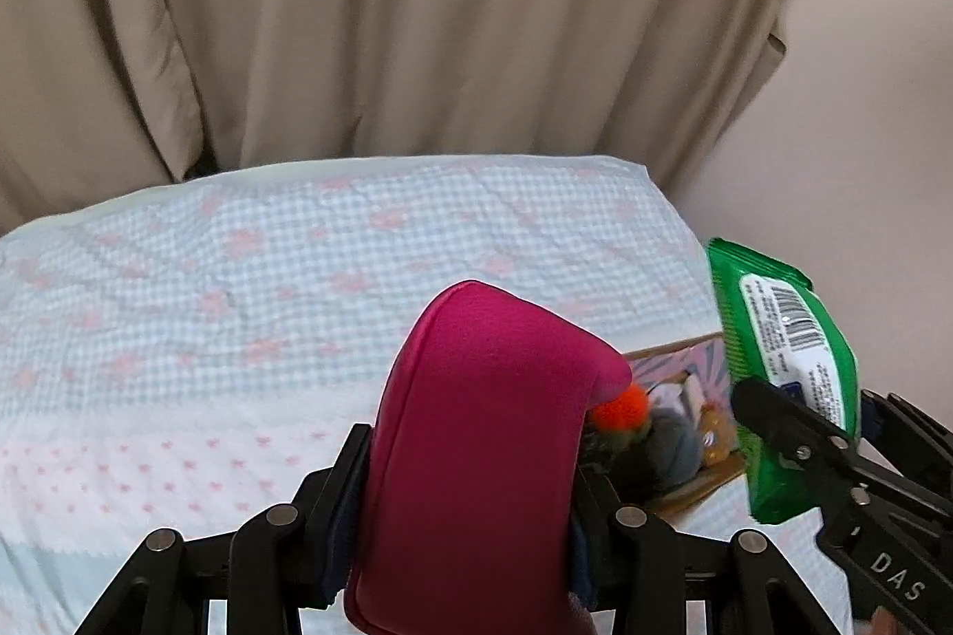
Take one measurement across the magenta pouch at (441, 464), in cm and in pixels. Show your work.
True span ≈ 4.9 cm
Endpoints: (370, 454), (572, 485)
Span in the image = √((572 - 370)² + (485 - 454)²) = 204 px
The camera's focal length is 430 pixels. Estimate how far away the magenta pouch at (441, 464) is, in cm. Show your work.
Depth = focal length · true span / span in the image = 430 · 4.9 / 204 = 10.3 cm
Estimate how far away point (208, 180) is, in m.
0.574
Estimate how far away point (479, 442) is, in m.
0.098
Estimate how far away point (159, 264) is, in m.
0.498
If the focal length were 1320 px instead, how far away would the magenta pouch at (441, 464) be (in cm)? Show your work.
Depth = focal length · true span / span in the image = 1320 · 4.9 / 204 = 31.7 cm
